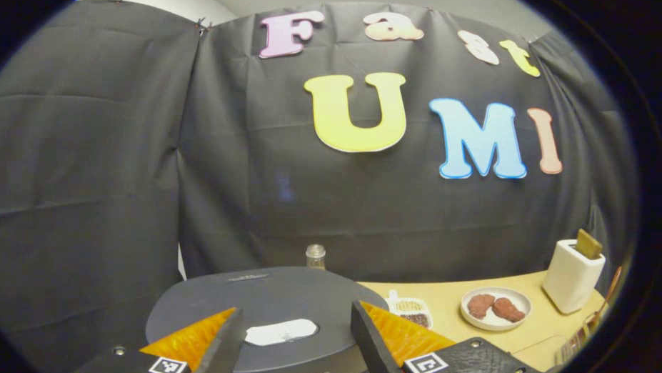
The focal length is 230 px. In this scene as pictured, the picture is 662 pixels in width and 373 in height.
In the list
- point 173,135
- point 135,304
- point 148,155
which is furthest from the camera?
point 173,135

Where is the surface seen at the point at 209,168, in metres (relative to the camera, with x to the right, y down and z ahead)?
(-0.443, -0.084, 0.754)

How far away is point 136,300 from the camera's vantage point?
1.442ft

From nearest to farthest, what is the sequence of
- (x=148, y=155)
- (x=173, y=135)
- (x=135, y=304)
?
(x=135, y=304) → (x=148, y=155) → (x=173, y=135)

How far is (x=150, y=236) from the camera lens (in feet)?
1.876

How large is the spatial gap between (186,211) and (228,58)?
0.801 meters

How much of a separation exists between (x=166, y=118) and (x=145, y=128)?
0.123m

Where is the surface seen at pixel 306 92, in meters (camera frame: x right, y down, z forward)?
(-0.082, -0.402, 0.789)

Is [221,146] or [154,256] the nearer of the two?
[154,256]

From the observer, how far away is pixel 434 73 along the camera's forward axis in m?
0.703

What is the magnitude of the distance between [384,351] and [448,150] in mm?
761

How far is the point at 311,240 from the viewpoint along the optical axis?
2.456 ft

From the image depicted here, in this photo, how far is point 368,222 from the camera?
739 mm

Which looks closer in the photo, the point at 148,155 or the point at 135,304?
the point at 135,304

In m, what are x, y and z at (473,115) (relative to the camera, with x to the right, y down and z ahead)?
(0.521, -0.295, 0.667)

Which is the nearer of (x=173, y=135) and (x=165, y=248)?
(x=165, y=248)

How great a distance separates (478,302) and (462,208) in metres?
0.368

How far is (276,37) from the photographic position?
2.735 ft

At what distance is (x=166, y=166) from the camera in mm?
687

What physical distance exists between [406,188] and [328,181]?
263mm

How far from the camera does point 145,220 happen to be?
56.6cm

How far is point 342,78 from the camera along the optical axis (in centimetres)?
77.3

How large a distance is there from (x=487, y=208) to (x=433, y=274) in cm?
33.2
